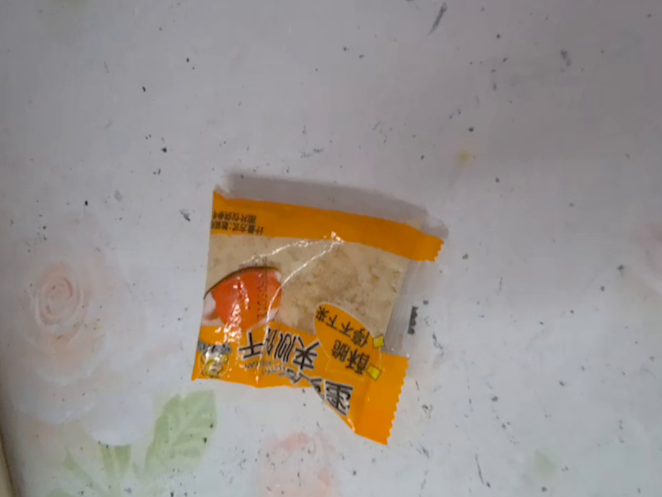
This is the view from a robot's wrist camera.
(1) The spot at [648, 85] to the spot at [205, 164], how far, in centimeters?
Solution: 18 centimeters
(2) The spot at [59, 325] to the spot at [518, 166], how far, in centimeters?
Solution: 23 centimeters
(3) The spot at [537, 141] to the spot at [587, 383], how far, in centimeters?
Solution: 8 centimeters
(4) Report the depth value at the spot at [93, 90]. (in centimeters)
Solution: 24 centimeters
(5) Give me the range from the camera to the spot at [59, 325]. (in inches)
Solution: 10 inches
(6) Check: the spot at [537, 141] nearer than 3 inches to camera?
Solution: No
